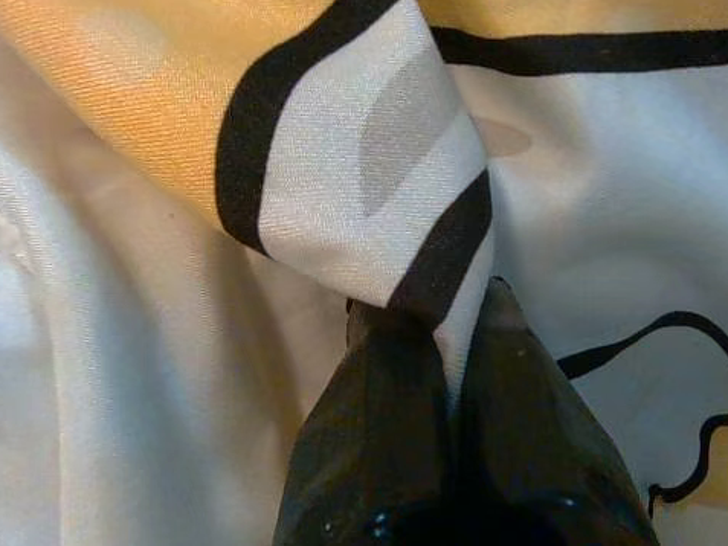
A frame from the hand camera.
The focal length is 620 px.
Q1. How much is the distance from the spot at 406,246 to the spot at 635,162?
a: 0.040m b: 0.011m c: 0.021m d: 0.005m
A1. a

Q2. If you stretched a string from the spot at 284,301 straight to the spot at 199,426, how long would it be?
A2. 0.023m

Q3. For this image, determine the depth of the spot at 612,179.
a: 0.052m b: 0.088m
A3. b

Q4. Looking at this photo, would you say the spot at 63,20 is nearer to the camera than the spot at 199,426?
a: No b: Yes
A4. b

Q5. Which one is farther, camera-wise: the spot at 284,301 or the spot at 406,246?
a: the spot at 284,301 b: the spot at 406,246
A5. a

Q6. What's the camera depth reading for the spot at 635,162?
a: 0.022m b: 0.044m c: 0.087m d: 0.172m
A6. c

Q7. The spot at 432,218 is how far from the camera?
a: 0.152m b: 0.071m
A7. b

